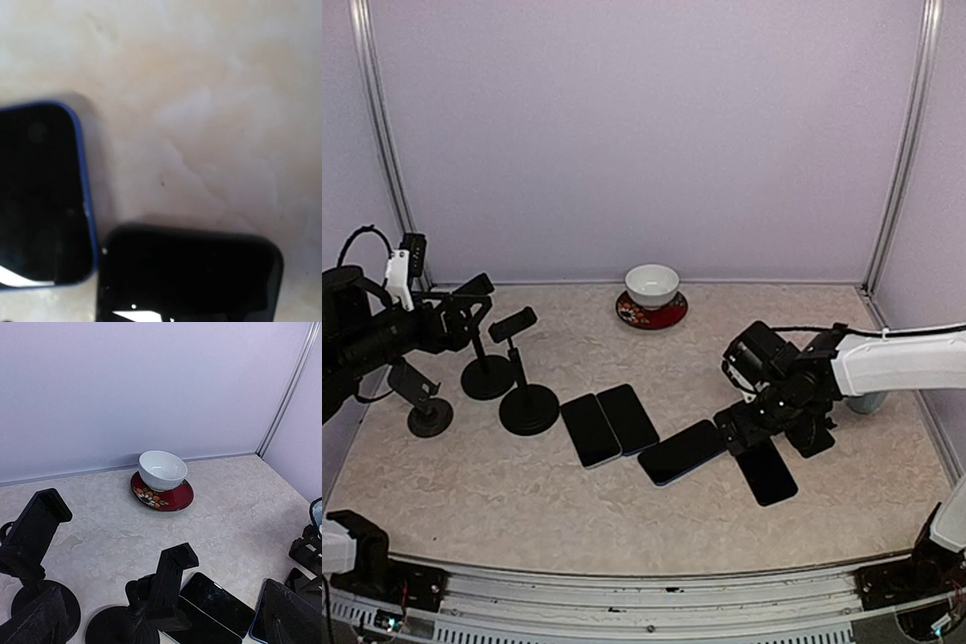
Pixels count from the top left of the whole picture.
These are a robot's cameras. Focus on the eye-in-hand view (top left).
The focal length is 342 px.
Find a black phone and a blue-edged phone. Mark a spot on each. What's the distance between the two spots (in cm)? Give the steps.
Black phone: at (189, 275), depth ≈ 12.7 cm
Blue-edged phone: at (17, 201), depth ≈ 12.3 cm
Difference across the image ≈ 7.1 cm
Depth difference = 12.7 - 12.3 = 0.4 cm
Total distance = √(difference across the image² + depth difference²) = √(7.1² + 0.4²) = 7.1 cm
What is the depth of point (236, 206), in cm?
13.6
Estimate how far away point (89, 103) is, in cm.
13.2
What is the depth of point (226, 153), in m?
0.14
